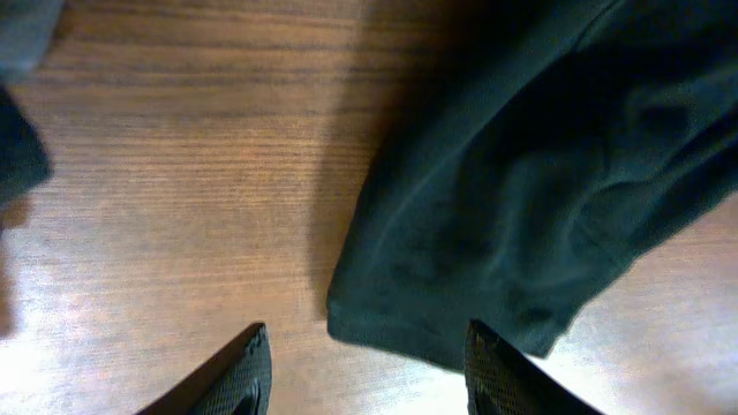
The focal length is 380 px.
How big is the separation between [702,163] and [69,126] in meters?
0.267

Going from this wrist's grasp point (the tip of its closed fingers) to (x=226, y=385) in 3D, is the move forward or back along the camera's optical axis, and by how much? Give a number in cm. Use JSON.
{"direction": "back", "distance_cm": 2.9}

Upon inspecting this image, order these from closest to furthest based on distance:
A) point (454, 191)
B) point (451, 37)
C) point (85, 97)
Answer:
point (85, 97)
point (451, 37)
point (454, 191)

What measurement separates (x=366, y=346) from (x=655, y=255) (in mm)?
178

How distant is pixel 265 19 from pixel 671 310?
0.292 meters

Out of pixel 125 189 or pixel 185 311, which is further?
pixel 185 311

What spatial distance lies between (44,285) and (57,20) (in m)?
0.086

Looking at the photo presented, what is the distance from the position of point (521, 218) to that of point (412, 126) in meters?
0.068

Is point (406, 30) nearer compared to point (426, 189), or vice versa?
point (406, 30)

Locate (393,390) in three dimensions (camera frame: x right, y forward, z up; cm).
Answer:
(1.2, 19.5, -9.5)

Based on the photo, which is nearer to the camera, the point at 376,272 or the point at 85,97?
the point at 85,97

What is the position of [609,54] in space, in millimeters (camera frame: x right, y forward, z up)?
(99, 154, 64)

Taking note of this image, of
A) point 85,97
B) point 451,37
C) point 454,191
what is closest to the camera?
point 85,97

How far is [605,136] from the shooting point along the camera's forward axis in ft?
0.510

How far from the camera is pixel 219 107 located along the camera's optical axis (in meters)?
0.123

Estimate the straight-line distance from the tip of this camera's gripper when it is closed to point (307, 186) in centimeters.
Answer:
6.6

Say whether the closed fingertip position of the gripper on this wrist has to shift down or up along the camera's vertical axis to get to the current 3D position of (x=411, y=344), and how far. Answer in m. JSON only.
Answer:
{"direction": "down", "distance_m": 0.032}

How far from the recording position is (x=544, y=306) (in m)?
0.195

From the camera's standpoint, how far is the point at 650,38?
154 millimetres

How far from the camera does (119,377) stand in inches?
5.82

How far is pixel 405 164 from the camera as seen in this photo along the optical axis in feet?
0.458

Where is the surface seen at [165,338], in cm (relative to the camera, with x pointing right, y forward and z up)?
(-8.1, 14.8, -5.2)

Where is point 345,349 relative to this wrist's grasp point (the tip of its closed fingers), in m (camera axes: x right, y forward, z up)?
(-0.011, 0.081, -0.033)

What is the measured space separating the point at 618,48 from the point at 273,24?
13.8 cm

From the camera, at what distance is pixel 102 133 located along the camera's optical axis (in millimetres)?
116

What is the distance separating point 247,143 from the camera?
12.9 cm

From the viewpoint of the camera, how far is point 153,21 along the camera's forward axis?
10.9cm
